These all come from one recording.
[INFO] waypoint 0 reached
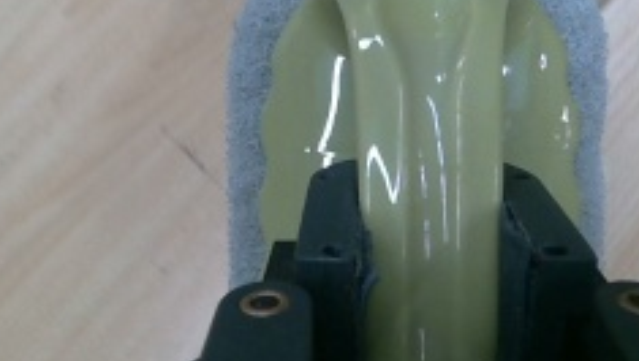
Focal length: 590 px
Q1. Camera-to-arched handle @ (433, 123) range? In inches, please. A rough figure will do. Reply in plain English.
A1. The camera is separated from the arched handle @ (433, 123) by 3 inches.

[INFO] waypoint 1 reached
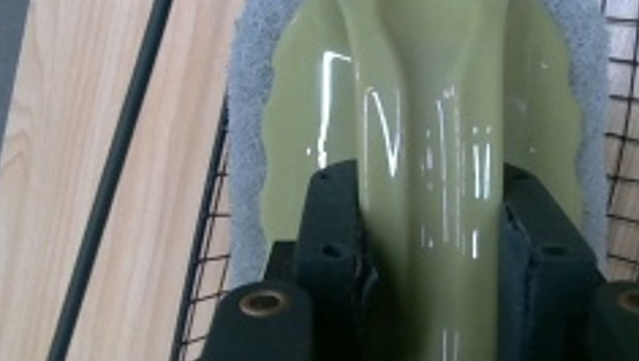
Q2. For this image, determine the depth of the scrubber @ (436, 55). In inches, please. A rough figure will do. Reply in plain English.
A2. The camera sees the scrubber @ (436, 55) at a depth of 3 inches.

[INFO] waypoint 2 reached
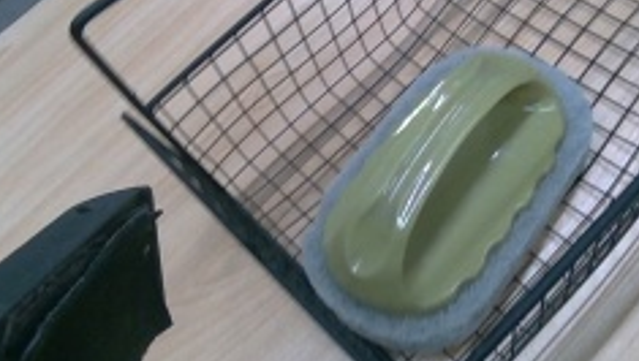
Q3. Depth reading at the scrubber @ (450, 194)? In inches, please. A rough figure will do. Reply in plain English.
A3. The scrubber @ (450, 194) has a depth from the camera of 8 inches.

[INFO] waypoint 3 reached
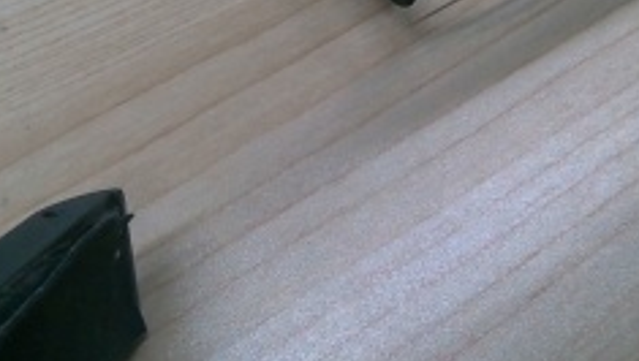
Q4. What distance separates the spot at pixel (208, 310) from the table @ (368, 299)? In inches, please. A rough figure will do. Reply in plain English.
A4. The distance separating the spot at pixel (208, 310) and the table @ (368, 299) is roughly 1 inch.

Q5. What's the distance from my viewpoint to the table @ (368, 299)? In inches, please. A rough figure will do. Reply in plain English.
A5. The table @ (368, 299) appears at a camera distance of 4 inches.

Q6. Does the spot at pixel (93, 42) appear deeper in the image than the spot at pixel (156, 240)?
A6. yes

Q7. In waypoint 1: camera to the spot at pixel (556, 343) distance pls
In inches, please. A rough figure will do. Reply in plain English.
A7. From where the picture was taken, the spot at pixel (556, 343) is about 3 inches away.

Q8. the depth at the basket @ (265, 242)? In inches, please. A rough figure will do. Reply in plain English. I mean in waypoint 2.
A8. The basket @ (265, 242) sits 10 inches from the camera.

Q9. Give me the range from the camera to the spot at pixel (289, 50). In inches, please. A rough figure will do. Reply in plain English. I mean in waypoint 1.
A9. Looking through the camera, the spot at pixel (289, 50) is about 4 inches away.

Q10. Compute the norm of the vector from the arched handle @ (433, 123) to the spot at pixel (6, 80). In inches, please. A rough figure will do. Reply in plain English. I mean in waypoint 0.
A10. The vector from the arched handle @ (433, 123) to the spot at pixel (6, 80) has a length of 11 inches.

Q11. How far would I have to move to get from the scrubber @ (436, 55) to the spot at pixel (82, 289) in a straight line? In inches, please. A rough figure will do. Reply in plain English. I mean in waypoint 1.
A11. From the scrubber @ (436, 55) to the spot at pixel (82, 289) it is 4 inches.

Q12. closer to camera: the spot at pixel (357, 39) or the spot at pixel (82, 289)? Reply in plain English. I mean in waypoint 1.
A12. Looking at the spot at pixel (357, 39) and the spot at pixel (82, 289), what sits nearer the lens is the spot at pixel (357, 39).

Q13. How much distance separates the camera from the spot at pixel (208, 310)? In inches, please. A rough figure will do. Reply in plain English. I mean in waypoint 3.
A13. Relative to the camera, the spot at pixel (208, 310) sits at a depth of 4 inches.

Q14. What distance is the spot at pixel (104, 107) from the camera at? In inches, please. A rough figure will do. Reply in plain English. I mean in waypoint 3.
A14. The estimated depth of the spot at pixel (104, 107) from the camera is 5 inches.

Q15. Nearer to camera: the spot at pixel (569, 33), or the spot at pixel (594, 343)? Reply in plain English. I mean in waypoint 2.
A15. Checking the spot at pixel (569, 33) against the spot at pixel (594, 343), the one with less depth is the spot at pixel (594, 343).

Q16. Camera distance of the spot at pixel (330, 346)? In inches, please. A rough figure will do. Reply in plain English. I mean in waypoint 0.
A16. Measured from the camera, the spot at pixel (330, 346) is 3 inches away.

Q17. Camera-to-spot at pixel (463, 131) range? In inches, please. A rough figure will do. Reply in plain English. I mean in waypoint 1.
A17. The image puts the spot at pixel (463, 131) at a depth of 3 inches.

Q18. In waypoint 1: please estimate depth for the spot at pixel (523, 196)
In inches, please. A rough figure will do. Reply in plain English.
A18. The depth of the spot at pixel (523, 196) is 3 inches.

